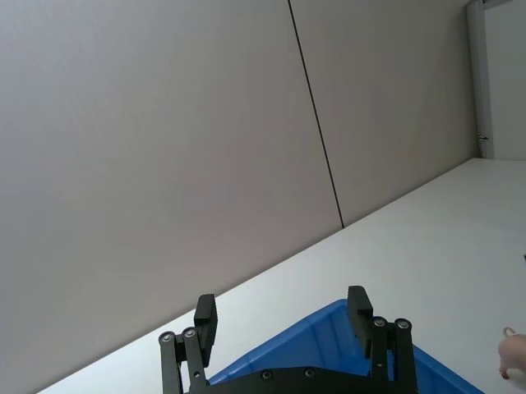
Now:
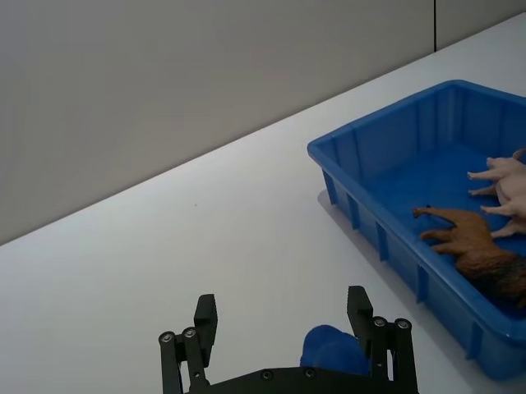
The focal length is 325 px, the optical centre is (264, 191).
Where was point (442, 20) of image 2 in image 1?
[343, 201]
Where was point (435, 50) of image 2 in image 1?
[342, 226]
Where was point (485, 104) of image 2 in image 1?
hidden
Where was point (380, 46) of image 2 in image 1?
[291, 228]
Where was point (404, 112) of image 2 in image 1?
[301, 337]
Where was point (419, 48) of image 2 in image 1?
[328, 224]
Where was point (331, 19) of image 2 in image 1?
[242, 211]
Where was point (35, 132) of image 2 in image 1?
out of view
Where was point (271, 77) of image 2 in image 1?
[186, 268]
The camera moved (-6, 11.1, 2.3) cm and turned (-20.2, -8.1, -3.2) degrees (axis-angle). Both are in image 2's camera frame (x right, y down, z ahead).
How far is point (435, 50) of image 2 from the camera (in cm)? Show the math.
Match in image 1: (342, 226)
Lens distortion: small
Corrected for the turn = (342, 226) rotated by (20.2, 8.1, 3.2) degrees = (397, 115)
Disparity in y = 115 − 50 = 65 px
Pixels from centre = 115 − 191 = -76 px
Depth = (focal length × move down − pixels from centre × move ahead) / disparity = (325 × 11.1 − (-76) × 2.3) / 65 = (3607.5 − (-174.8)) / 65 = 3782.3 / 65 = 58.2 cm
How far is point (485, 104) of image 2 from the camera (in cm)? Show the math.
Match in image 1: hidden, so can't triangulate
Depth by eye ≈ 29.8 cm
